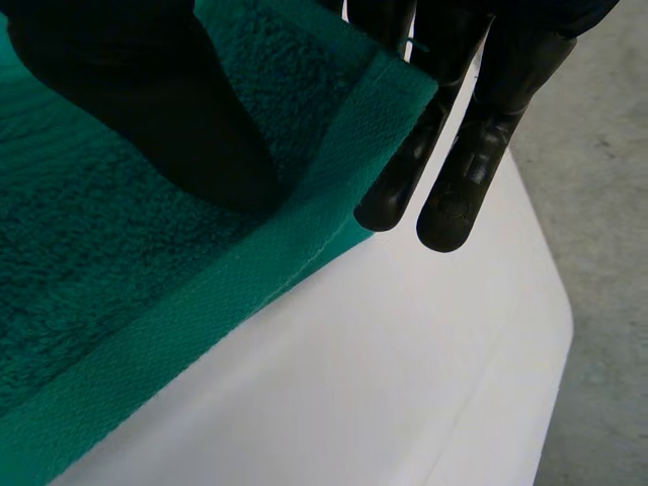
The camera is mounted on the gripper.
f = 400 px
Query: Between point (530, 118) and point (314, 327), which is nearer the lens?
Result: Point (314, 327)
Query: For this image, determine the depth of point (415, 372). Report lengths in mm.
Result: 278 mm
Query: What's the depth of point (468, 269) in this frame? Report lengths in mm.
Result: 374 mm
